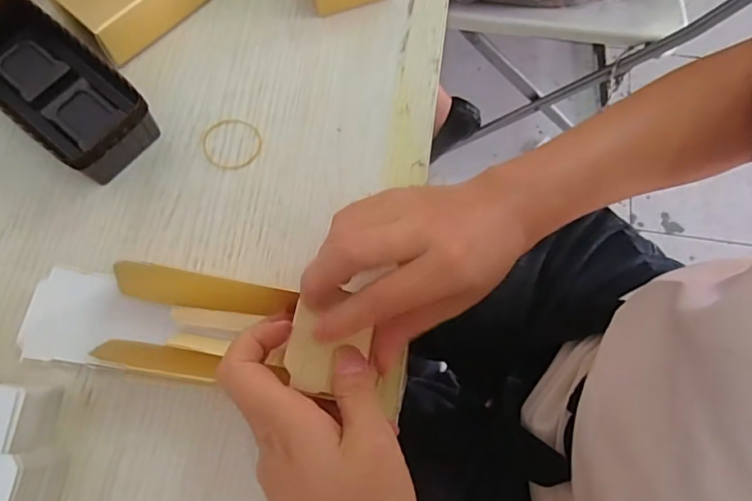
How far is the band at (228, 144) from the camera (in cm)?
32.2
